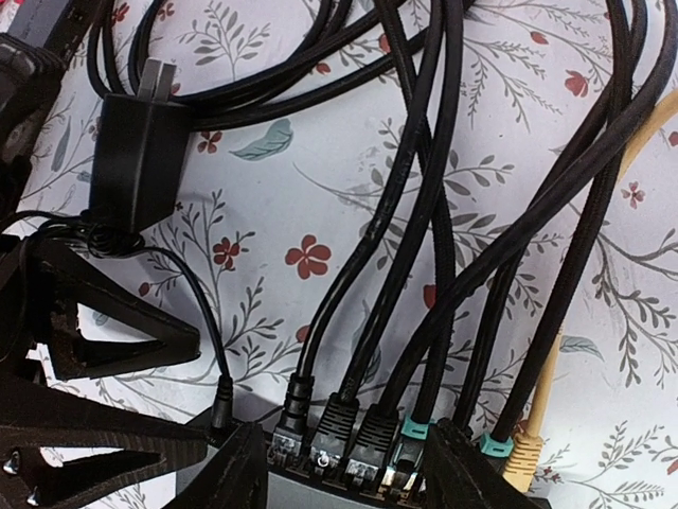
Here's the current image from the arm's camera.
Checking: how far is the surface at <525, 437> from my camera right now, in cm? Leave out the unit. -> 10.8
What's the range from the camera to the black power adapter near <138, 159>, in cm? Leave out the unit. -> 11.4
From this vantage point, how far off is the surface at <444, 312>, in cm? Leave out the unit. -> 9.9
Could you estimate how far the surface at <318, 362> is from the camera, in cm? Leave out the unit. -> 13.6
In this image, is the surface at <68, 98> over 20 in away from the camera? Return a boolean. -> False
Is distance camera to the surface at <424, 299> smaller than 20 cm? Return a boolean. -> True
